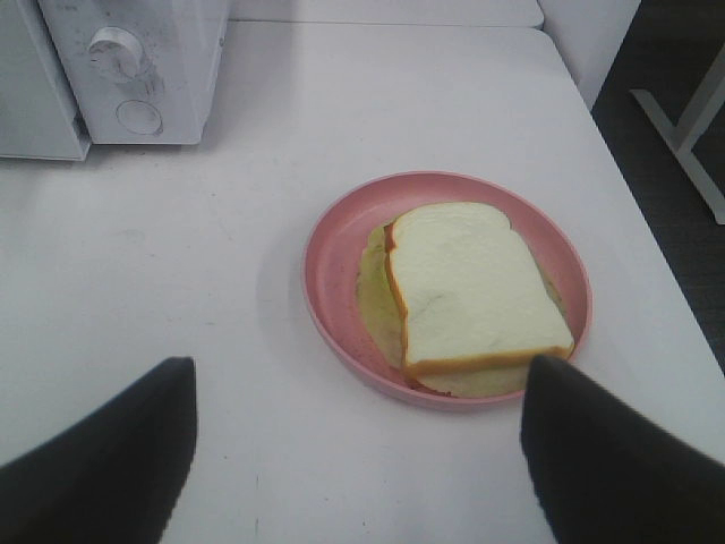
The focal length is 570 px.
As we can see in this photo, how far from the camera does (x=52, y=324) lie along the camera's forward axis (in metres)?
0.404

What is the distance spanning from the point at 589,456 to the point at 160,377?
0.075 metres

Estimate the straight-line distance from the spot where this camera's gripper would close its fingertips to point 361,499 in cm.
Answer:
24.6

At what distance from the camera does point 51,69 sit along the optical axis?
17.49 inches

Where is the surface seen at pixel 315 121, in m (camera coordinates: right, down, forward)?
(-0.047, -0.128, 0.565)

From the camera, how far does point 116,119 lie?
1.580 feet

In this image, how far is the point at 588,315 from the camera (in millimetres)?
389

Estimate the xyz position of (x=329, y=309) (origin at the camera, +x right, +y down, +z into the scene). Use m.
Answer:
(-0.025, 0.044, 0.411)

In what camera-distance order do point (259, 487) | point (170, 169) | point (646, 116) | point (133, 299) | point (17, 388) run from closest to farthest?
point (259, 487) → point (17, 388) → point (133, 299) → point (170, 169) → point (646, 116)

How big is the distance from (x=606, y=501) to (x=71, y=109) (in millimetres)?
504

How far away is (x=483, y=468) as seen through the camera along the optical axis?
1.155 feet

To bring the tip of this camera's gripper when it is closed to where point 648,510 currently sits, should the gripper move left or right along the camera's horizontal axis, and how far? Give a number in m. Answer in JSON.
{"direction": "right", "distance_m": 0.038}

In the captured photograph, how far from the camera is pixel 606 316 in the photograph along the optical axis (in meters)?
0.431

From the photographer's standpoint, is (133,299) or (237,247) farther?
(237,247)

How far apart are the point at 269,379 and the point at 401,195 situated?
0.190m

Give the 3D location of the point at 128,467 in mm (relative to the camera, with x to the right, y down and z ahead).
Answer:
(-35, 33, 86)

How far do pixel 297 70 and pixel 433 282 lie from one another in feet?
1.130

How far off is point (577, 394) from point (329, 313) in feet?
1.040

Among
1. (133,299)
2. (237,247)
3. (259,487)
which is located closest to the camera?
(259,487)

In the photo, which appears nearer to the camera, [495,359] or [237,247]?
[495,359]

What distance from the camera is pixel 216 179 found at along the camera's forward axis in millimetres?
504

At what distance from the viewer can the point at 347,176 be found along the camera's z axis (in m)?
0.516

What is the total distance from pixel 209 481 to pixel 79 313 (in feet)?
0.527

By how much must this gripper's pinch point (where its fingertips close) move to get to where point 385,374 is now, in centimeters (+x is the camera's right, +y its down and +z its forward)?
(1.5, 5.2, 25.6)

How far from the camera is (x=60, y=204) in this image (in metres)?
0.477

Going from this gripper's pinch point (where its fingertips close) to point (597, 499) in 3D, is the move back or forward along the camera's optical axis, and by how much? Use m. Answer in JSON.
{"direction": "back", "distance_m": 0.029}
